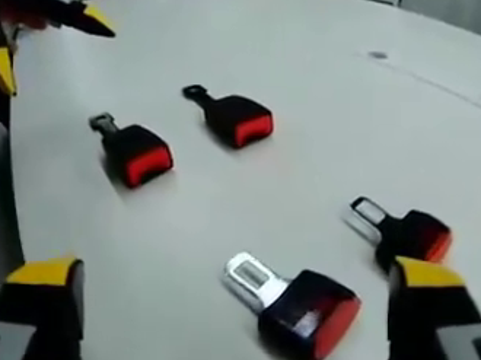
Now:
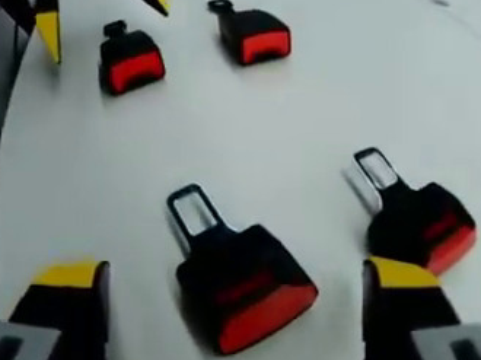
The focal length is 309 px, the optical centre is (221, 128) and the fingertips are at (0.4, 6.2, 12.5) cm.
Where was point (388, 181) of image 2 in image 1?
[379, 218]
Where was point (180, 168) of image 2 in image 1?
[216, 241]
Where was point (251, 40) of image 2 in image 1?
[241, 126]
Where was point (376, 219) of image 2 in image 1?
[378, 248]
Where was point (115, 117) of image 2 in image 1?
[139, 209]
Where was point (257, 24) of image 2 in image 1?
[240, 109]
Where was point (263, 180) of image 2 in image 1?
[286, 238]
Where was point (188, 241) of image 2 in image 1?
[255, 297]
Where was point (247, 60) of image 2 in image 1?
[239, 143]
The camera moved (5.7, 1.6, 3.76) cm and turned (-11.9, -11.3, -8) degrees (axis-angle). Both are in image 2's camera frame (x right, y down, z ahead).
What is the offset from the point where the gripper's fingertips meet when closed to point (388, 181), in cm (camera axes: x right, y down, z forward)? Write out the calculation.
Match in image 1: (379, 218)
Lens distortion: too large to triangulate
Estimated depth ≈ 15.8 cm
Right of the camera ≈ 9.6 cm
Down from the camera ≈ 3.1 cm
From the fingertips = (right, down, depth) - fingertips = (9.6, 3.1, 15.8) - (0.4, 6.2, 12.5) = (9.2, -3.1, 3.3) cm
Between the fingers? no
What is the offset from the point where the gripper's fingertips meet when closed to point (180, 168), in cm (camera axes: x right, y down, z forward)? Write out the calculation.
Match in image 1: (216, 241)
Lens distortion: small
With the camera's turn undone = (216, 241) rotated by (11.9, 11.3, 8) degrees = (265, 176)
Shift in x = 265 - 180 = 85 px
Pixels from centre = 265 - 221 = 44 px
Depth = (focal length × move right - pixels from centre × move ahead) / shift = (309 × 5.7 - 44 × 3.76) / 85 = (1761.3 - 165.44) / 85 = 1595.86 / 85 = 18.8 cm
Right of the camera = (x - centre x) × depth / focal length = (180 - 221) × 18.8 / 309 = -2.5 cm
Down from the camera = (y - centre y) × depth / focal length = (168 - 128) × 18.8 / 309 = 2.4 cm
From the fingertips = (right, down, depth) - fingertips = (-2.5, 2.4, 18.8) - (0.4, 6.2, 12.5) = (-2.9, -3.8, 6.3) cm
Between the fingers? no
